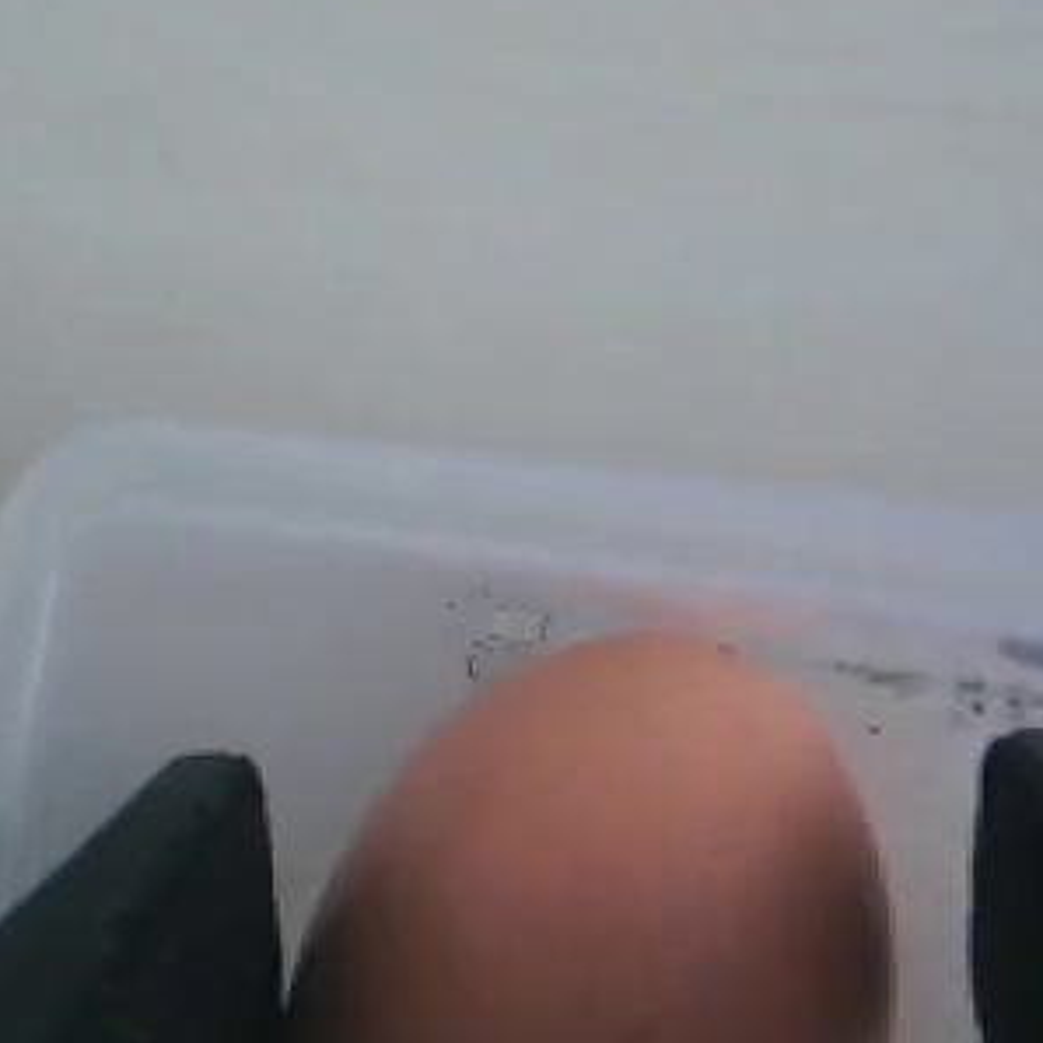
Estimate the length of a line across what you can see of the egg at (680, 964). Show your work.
Actual size ≈ 3.8 cm
Endpoints: (302, 964), (894, 964)
Size in pixels = 894 − 302 = 592 px
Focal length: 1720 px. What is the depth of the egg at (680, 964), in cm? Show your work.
Distance from the camera = focal length × actual size / size in pixels = 1720 × 3.8 / 592 = 11.0 cm
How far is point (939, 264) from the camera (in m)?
0.160
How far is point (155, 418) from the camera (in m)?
0.184
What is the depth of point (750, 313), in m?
0.165
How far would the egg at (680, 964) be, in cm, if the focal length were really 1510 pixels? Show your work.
Distance from the camera = focal length × actual size / size in pixels = 1510 × 3.8 / 592 = 9.7 cm
